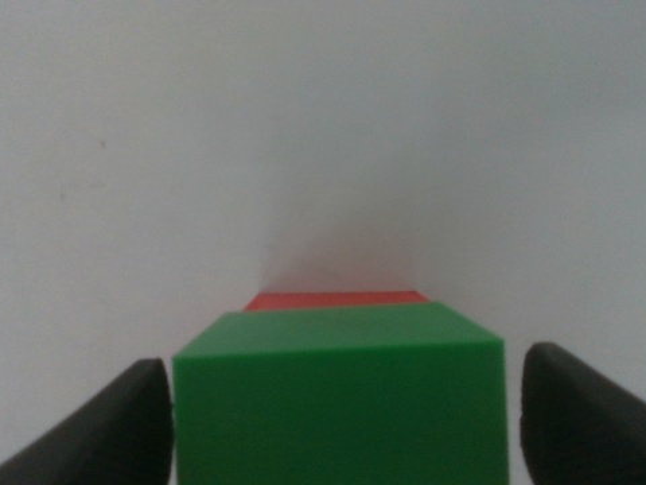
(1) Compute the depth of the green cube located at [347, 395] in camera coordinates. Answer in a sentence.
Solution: In camera coordinates, the green cube located at [347, 395] has a depth of 3.5 inches.
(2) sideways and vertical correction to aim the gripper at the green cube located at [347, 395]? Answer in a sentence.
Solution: The planar move that aligns the end effector with the green cube located at [347, 395] is 0.1 inches to the left and 0.8 inches up.
